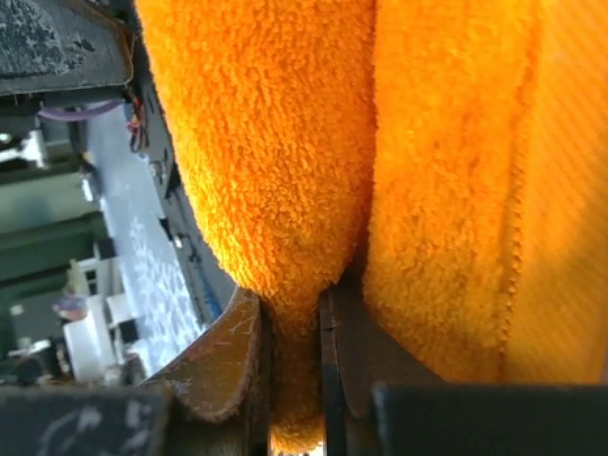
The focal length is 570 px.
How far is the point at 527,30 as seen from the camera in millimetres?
77

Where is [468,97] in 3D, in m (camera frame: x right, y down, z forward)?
(0.026, -0.020, 0.087)

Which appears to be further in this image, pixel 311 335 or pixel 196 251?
pixel 196 251

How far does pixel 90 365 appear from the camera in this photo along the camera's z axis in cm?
96.6

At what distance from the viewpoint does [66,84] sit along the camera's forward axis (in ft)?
0.400

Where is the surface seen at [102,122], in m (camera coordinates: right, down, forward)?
(-0.222, -0.118, 0.627)

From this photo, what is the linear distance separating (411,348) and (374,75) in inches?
2.04

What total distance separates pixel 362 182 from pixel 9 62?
3.04 inches

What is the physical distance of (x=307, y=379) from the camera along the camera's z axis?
116 mm

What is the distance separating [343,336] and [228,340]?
1.9 cm

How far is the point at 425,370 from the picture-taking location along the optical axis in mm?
81

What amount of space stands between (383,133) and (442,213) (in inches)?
0.75

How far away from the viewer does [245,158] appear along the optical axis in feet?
0.357

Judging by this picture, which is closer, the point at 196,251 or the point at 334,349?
the point at 334,349

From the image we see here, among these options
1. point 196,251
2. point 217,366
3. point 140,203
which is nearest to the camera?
point 217,366

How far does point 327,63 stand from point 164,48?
0.031 m

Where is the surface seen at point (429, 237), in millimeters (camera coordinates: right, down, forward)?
(22, 2, 98)

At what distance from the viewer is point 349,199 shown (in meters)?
0.111

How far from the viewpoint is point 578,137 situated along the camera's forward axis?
0.077m

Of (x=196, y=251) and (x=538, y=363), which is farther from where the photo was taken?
(x=196, y=251)

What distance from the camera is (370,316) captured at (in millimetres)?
108

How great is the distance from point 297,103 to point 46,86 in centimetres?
5.8

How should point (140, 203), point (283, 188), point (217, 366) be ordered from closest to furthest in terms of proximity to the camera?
point (217, 366)
point (283, 188)
point (140, 203)
